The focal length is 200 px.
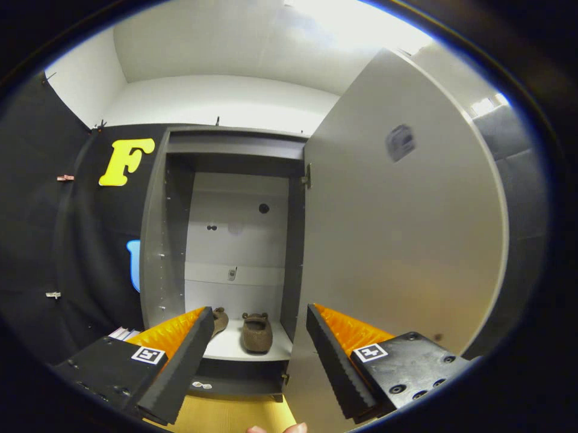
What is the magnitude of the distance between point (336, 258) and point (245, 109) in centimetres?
112.1

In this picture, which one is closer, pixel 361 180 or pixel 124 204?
pixel 361 180

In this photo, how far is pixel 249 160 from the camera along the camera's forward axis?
1.590 feet

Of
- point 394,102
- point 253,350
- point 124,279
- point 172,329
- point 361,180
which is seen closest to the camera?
point 172,329

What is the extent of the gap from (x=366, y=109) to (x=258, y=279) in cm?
61.0

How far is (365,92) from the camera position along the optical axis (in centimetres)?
20.6

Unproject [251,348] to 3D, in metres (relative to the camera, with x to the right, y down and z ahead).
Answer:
(-0.080, 0.376, 0.380)

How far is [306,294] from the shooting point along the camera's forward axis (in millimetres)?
365

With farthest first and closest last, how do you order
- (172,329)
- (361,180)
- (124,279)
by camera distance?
(124,279) → (361,180) → (172,329)

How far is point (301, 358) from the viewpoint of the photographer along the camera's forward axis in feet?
1.023

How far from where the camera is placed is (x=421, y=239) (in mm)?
142

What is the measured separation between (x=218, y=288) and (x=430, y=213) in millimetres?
638

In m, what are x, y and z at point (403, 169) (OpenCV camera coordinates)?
(0.114, -0.054, 0.167)

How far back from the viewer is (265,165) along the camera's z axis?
1.737ft

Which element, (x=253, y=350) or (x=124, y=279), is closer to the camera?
(x=253, y=350)

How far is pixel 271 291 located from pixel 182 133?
60.7 cm

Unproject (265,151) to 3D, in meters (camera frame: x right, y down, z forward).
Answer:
(-0.052, -0.175, 0.438)

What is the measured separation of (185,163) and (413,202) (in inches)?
21.79

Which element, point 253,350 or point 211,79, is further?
point 211,79

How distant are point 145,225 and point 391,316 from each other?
0.415 meters

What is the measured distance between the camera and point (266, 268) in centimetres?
63.4

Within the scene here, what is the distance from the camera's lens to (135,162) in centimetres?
66.9

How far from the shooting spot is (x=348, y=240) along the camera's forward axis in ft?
0.849
